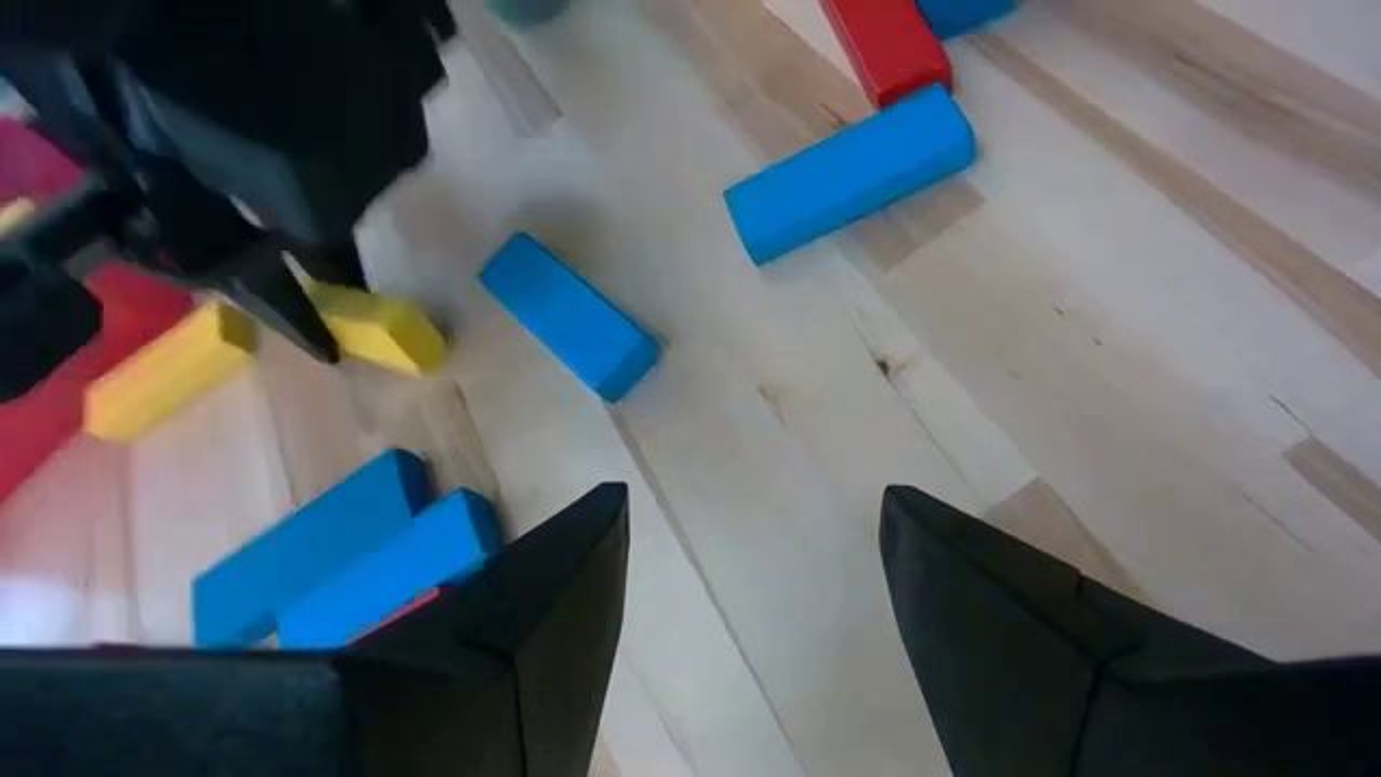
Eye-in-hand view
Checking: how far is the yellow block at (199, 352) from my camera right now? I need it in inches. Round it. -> about 11in
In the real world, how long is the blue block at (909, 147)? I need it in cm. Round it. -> about 7cm
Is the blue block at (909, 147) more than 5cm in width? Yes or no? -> no
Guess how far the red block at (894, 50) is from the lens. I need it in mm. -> about 223mm
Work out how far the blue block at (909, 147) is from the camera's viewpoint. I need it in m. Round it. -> about 0.21m
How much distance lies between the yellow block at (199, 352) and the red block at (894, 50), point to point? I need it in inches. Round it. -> about 12in
